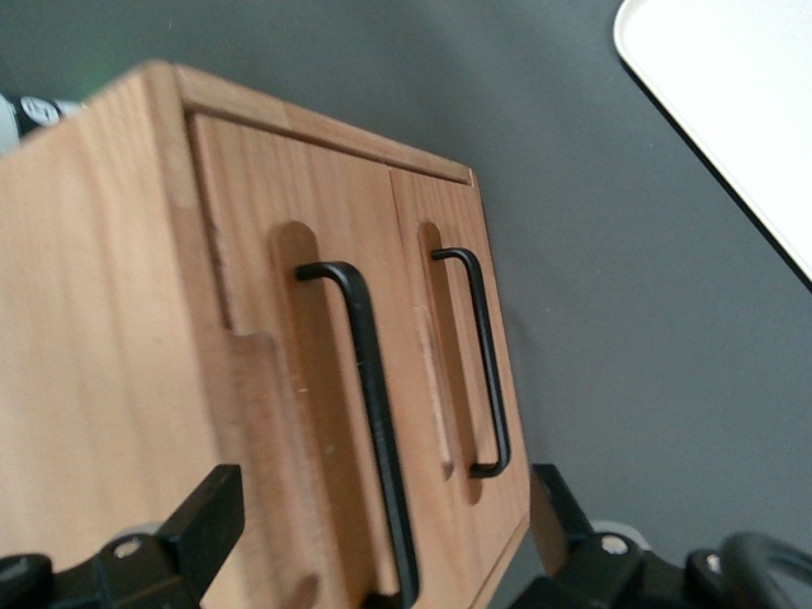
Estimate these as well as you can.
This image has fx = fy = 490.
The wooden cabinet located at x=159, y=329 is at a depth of 18.8 centimetres.
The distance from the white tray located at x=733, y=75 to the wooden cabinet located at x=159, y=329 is 41.8 centimetres.
